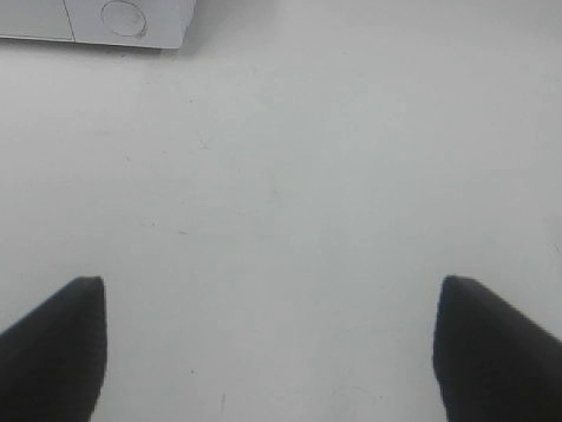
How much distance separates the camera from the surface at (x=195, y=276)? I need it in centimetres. about 39.8 centimetres
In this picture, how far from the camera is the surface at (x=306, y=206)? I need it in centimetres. about 43.5 centimetres
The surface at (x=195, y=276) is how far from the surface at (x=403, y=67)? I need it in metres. about 0.277 metres
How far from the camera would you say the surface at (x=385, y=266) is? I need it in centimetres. about 40.9 centimetres
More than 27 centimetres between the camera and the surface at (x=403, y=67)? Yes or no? yes
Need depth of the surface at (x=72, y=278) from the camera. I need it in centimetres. about 39.4 centimetres
